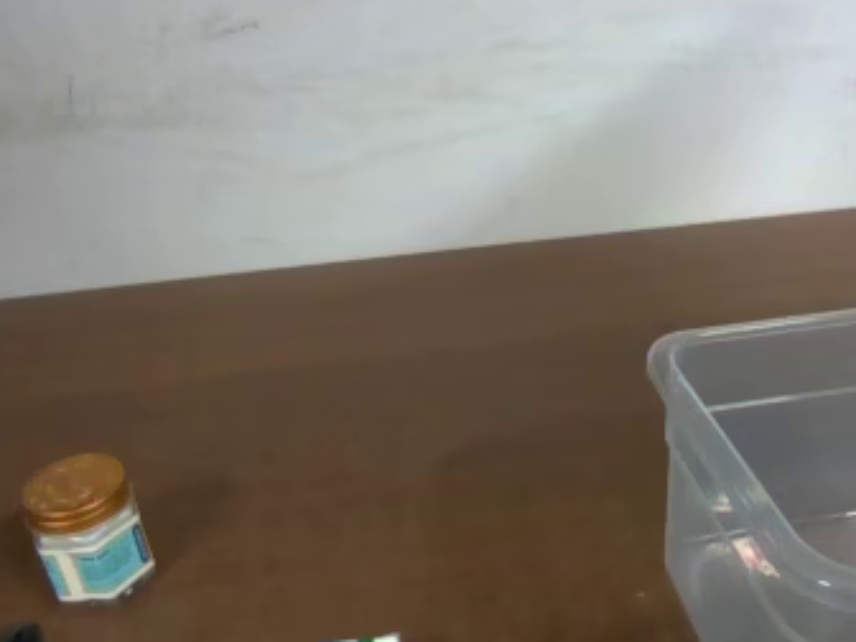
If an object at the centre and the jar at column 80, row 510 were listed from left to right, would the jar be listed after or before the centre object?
before
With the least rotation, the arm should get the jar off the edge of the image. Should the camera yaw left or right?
right
